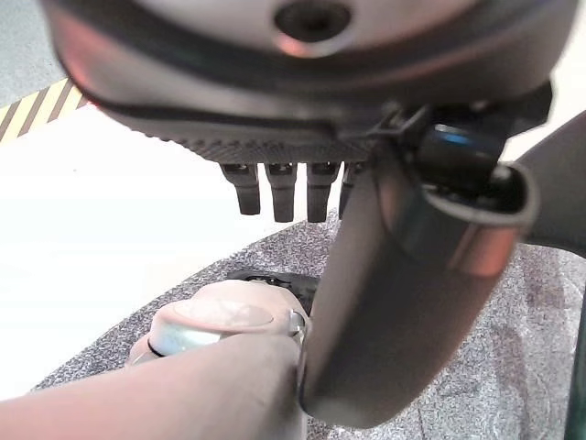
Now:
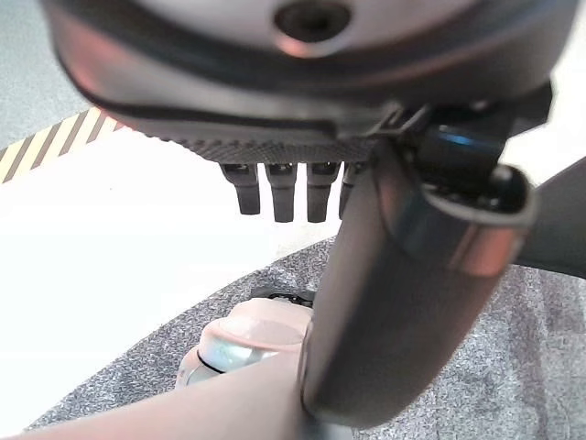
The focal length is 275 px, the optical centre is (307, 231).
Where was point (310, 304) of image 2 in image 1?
[289, 286]
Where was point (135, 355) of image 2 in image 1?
[106, 343]
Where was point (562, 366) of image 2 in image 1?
[542, 341]
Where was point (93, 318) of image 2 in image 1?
[59, 307]
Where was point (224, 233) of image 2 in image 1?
[198, 215]
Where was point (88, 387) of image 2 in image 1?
[56, 378]
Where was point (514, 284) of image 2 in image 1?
hidden
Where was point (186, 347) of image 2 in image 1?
hidden
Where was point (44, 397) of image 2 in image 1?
[11, 389]
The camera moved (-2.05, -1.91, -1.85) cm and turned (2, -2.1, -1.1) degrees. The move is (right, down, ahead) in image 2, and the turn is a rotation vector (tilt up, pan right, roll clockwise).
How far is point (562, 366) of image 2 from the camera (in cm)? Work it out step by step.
In image 1: (542, 341)
Lens distortion: small
Corrected for the turn = (542, 341) rotated by (-2, 2.1, 1.1) degrees = (561, 361)
Shift in y = 361 - 366 = -5 px, too small to triangulate
Depth by eye ≈ 49.7 cm
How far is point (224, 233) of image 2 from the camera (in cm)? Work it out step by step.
In image 1: (198, 215)
Lens distortion: small
Corrected for the turn = (198, 215) rotated by (-2, 2.1, 1.1) degrees = (210, 223)
Shift in x = 210 - 224 = -14 px
Pixels from centre = 210 - 307 = -97 px
Depth = (focal length × move right - pixels from centre × move ahead) / shift = (275 × (-2.05) - (-97) × (-1.85)) / (-14) = (-563.75 - 179.45) / (-14) = -743.2 / (-14) = 53.1 cm
